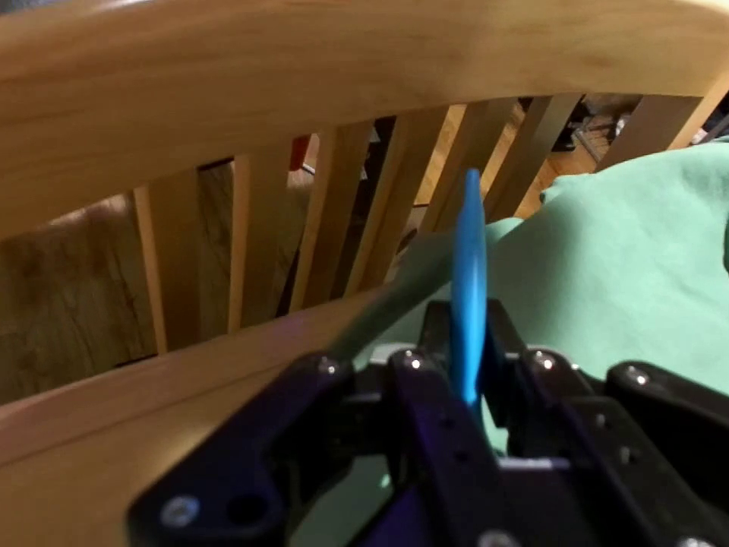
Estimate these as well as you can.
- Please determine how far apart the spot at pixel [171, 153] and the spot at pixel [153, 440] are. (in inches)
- 4.0 in.
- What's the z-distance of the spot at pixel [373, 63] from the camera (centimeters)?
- 23.1 cm.
